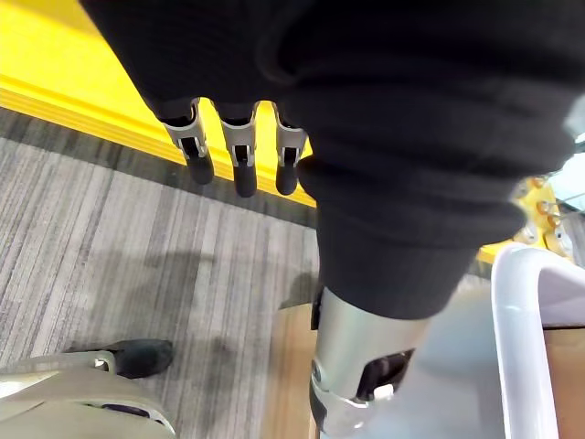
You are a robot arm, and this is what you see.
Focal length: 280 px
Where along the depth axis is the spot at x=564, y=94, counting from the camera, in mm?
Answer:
46
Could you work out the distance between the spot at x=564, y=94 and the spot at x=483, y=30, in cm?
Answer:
2.1
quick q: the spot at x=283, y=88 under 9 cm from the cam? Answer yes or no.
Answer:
Yes.
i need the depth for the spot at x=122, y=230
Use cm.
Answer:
55.0
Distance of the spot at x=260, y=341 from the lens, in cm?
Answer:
60.0
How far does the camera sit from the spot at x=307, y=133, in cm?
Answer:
6.6
